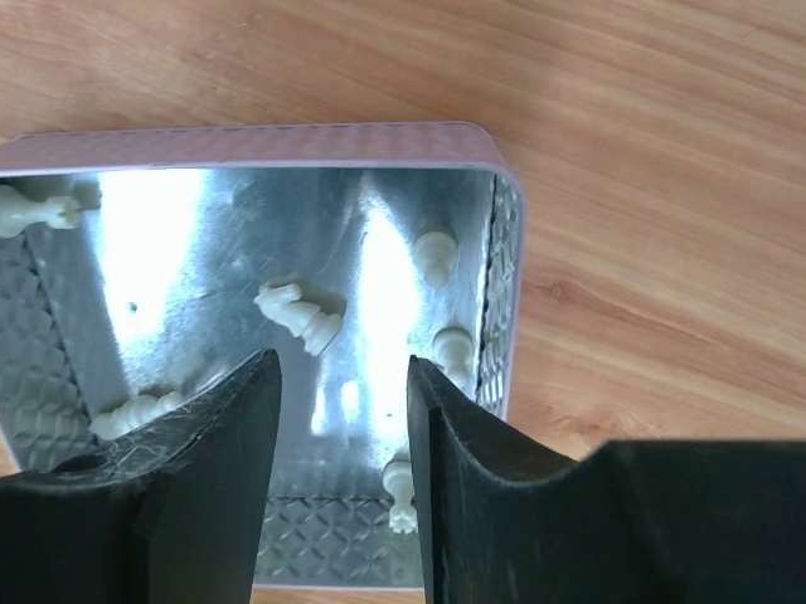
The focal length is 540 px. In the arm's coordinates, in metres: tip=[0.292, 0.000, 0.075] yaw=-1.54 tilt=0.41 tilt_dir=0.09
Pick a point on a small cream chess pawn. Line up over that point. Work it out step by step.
Small cream chess pawn: at (9, 213)
Where the gripper would land: (352, 277)
Gap right in the image ≈ -0.112 m
Gap up in the image ≈ 0.029 m
Image right, in the arm's axes = (cos(yaw), sin(yaw)) = (cos(-1.54), sin(-1.54)) = (0.031, -1.000)
Image up, in the arm's axes = (-sin(yaw), cos(yaw)) = (1.000, 0.031)
Move = gap right × image right + gap up × image up = -0.112 × (0.031, -1.000) + 0.029 × (1.000, 0.031) = (0.026, 0.113) m
Target = tip + move = (0.292, 0.000) + (0.026, 0.113) = (0.318, 0.113) m
Length of the move = √(0.026² + 0.113²) = 0.116 m
Lined up already (within 0.02 m)? 0.116 ≥ 0.02, so no
